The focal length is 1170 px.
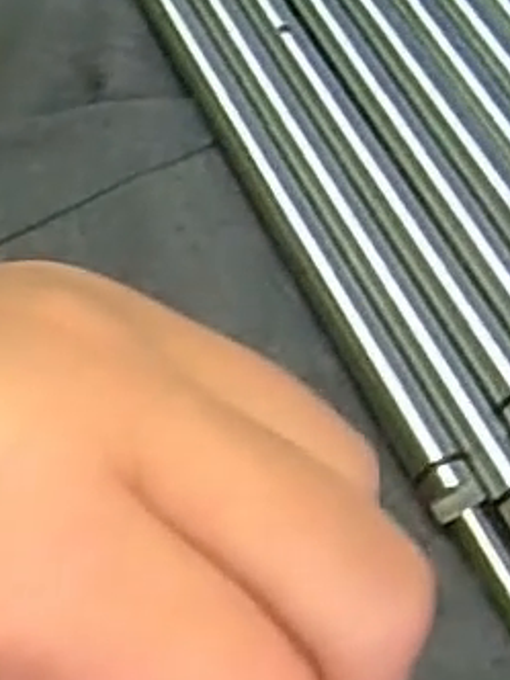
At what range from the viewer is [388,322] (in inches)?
7.16

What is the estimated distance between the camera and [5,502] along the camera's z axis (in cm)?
10.5

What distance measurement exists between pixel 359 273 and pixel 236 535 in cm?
7.6

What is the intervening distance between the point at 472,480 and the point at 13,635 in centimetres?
8.1

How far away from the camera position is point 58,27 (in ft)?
0.708

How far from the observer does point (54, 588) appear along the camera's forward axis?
10.5cm

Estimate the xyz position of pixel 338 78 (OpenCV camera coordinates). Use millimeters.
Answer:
(15, -46, 201)

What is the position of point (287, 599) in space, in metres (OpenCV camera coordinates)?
(0.003, 0.026, 0.119)

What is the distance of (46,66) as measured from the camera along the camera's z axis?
0.213 meters

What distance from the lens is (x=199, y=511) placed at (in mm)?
117

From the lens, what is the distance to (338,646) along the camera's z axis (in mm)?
121

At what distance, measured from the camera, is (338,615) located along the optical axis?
12.0 centimetres

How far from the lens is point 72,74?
212 mm

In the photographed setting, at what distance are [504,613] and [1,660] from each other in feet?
0.258

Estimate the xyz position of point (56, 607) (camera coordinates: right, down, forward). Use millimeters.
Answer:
(-17, 23, 105)
